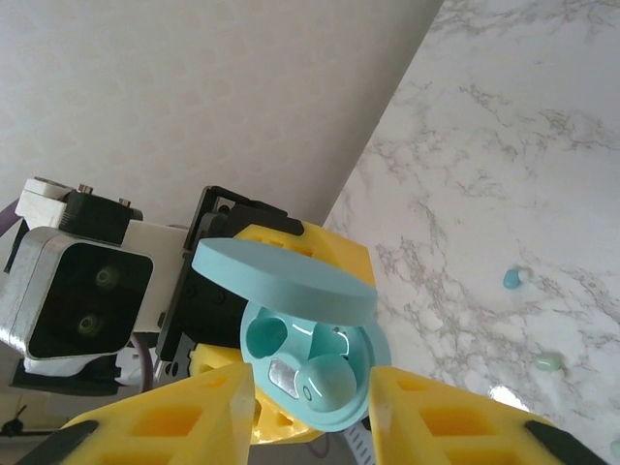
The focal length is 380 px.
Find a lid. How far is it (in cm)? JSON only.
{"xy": [289, 283], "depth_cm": 8.6}
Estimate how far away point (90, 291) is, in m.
0.13
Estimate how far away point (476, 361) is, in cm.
42.3
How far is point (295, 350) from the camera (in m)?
0.12
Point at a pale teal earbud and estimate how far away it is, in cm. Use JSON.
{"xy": [325, 383], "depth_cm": 10.3}
